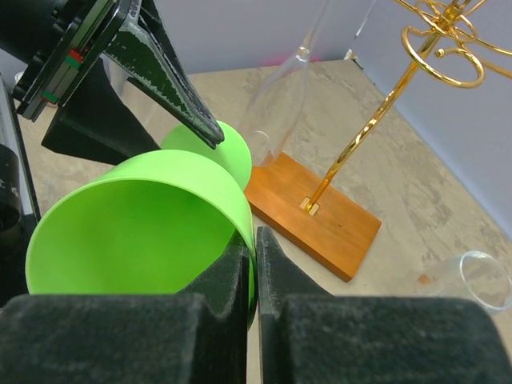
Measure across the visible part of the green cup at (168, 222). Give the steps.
Real size ≈ 7.3 cm
Endpoints: (41, 222), (252, 222)
Apparent size = 252 - 41 = 211 px
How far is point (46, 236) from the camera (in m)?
0.121
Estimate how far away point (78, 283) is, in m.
0.138
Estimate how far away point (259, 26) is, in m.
0.678
